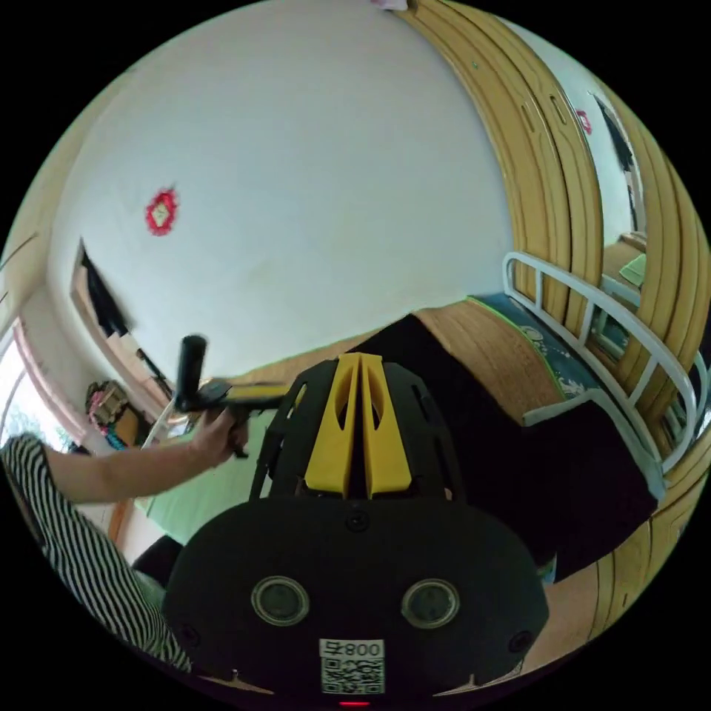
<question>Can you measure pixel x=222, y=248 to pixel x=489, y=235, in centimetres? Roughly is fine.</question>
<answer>99 centimeters</answer>
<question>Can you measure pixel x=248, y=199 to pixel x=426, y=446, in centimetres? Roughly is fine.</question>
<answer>82 centimeters</answer>
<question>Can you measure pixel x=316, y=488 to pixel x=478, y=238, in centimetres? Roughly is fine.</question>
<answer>85 centimeters</answer>
